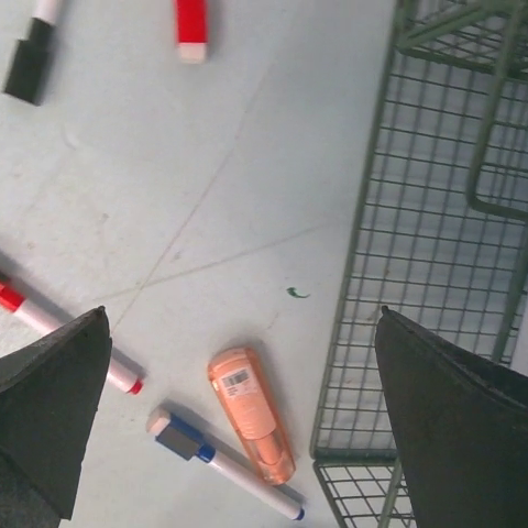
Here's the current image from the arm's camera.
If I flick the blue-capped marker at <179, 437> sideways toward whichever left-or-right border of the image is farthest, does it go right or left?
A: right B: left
A
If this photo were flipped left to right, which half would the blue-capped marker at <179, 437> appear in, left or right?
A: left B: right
B
